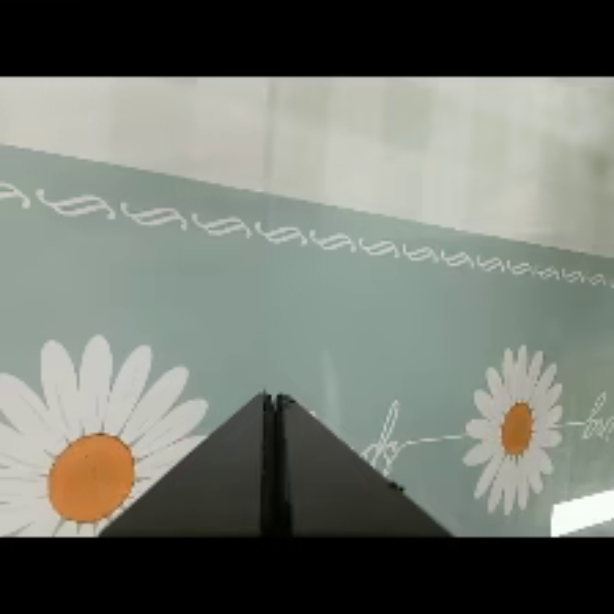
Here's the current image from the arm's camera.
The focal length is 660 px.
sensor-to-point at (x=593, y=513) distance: 54 centimetres
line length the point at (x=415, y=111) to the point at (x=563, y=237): 18 centimetres
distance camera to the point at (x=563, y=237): 49 centimetres
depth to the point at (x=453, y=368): 42 centimetres
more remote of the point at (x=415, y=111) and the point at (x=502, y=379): the point at (x=502, y=379)
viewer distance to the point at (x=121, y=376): 28 centimetres
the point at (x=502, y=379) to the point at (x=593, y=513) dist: 18 centimetres
